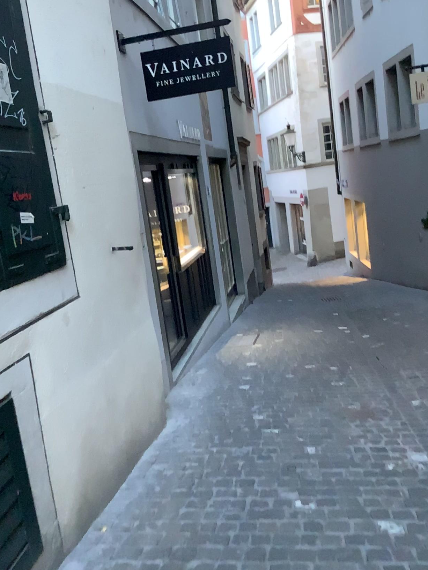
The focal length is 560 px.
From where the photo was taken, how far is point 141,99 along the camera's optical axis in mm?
4758

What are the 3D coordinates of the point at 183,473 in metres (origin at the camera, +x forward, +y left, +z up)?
(3.07, 0.17, -1.03)

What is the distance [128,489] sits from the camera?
2908 mm

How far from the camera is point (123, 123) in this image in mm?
3390

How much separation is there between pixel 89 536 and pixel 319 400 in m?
2.18

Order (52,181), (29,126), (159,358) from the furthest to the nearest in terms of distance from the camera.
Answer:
(159,358) > (52,181) > (29,126)

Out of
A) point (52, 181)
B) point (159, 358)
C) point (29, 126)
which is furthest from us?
point (159, 358)

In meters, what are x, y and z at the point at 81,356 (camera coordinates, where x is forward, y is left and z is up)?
(2.60, 0.61, -0.33)

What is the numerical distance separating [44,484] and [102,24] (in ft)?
8.21

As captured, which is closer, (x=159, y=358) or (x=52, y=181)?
(x=52, y=181)

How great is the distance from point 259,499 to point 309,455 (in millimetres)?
586

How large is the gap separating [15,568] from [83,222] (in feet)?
4.91

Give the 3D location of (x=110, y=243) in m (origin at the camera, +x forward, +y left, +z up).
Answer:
(3.04, 0.57, 0.23)

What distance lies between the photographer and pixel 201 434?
3691 millimetres

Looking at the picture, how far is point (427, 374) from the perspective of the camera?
14.9ft

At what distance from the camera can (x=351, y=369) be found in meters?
4.92

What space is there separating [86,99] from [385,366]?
11.1 ft

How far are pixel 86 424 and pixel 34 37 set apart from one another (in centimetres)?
174

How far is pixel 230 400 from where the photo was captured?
14.5ft

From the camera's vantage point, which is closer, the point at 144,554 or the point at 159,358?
the point at 144,554

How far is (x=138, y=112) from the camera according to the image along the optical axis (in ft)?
15.8

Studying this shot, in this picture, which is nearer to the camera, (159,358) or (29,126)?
(29,126)

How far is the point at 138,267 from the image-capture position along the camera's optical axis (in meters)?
3.47
